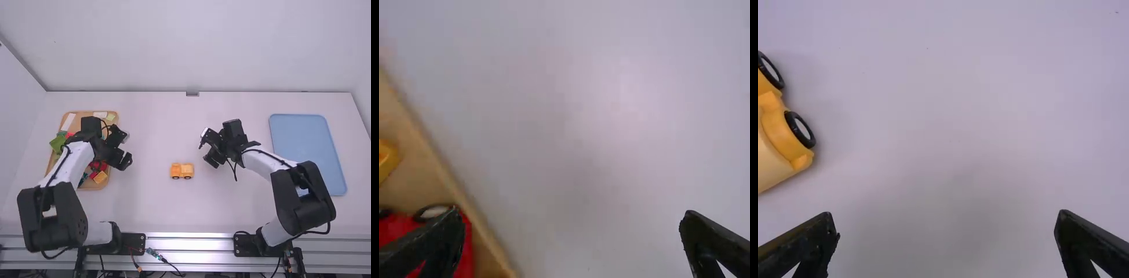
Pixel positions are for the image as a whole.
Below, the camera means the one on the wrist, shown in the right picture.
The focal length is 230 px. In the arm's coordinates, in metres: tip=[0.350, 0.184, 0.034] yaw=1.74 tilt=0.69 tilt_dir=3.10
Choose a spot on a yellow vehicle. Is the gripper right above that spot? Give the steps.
Yellow vehicle: at (780, 135)
Where the gripper would land: (930, 211)
Offset right in the picture: about -0.089 m
Offset up in the picture: about 0.046 m
Picture right, in the arm's axes = (cos(yaw), sin(yaw)) = (cos(1.74), sin(1.74)) = (-0.168, 0.986)
Picture up, in the arm's axes = (-sin(yaw), cos(yaw)) = (-0.986, -0.168)
Move = offset right * picture right + offset up * picture up = -0.089 * (-0.168, 0.986) + 0.046 * (-0.986, -0.168) = (-0.030, -0.095) m
Goal = tip + move = (0.350, 0.184) + (-0.030, -0.095) = (0.320, 0.089) m
Length of the move = sqrt((-0.030)^2 + (-0.095)^2) = 0.100 m
Lined up (within 0.02 m)? 0.100 >= 0.02, so no
